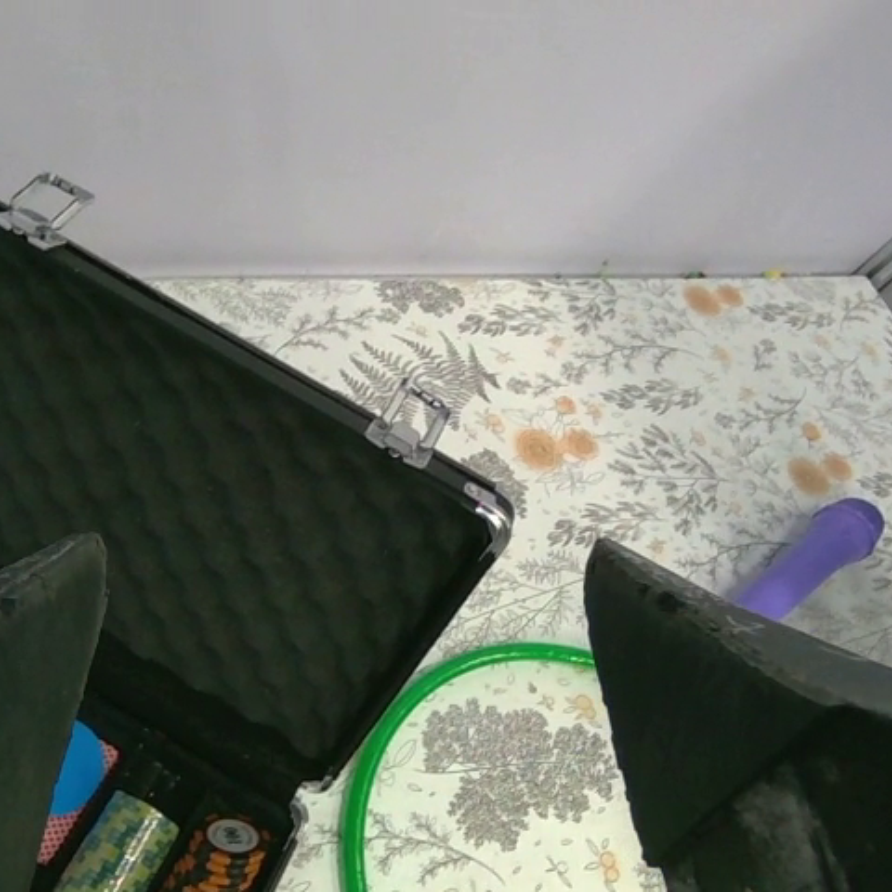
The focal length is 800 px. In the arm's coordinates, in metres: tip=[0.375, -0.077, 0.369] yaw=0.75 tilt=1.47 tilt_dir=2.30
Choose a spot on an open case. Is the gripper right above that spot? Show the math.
Open case: at (171, 502)
Going straight down, the gripper lands at: (190, 833)
Error right in the picture ≈ -0.032 m
Error up in the picture ≈ 0.128 m
Picture right, in the arm's axes = (cos(yaw), sin(yaw)) = (cos(0.75), sin(0.75)) = (0.732, 0.682)
Picture up, in the arm's axes = (-sin(yaw), cos(yaw)) = (-0.682, 0.732)
Move = error right × picture right + error up × picture up = -0.032 × (0.732, 0.682) + 0.128 × (-0.682, 0.732) = (-0.111, 0.072) m
Target = tip + move = (0.375, -0.077) + (-0.111, 0.072) = (0.264, -0.005) m
Length of the move = √((-0.111)² + 0.072²) = 0.132 m
Lined up (within 0.02 m)? 0.132 ≥ 0.02, so no
